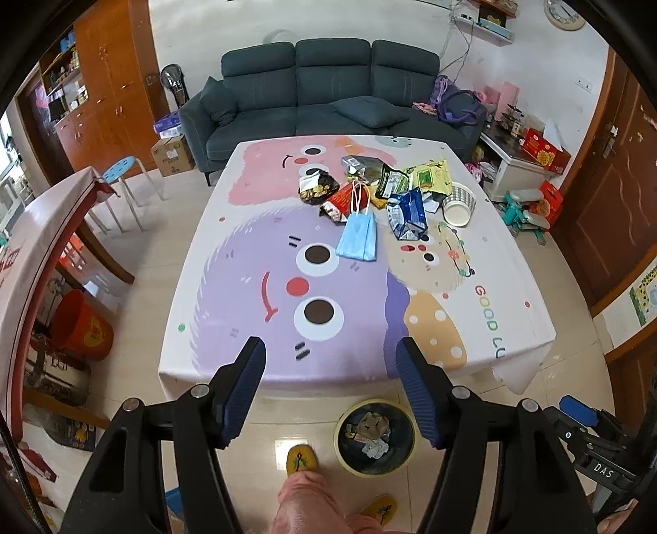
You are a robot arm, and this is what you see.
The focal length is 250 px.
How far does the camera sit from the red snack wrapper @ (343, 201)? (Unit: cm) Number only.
42.1
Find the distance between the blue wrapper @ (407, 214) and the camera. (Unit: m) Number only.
0.424
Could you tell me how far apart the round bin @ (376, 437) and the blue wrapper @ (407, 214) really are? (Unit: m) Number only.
0.720
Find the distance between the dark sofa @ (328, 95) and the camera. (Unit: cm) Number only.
156.0
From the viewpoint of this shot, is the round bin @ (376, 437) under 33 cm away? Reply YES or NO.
NO
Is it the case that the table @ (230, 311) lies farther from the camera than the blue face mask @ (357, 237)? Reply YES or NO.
NO
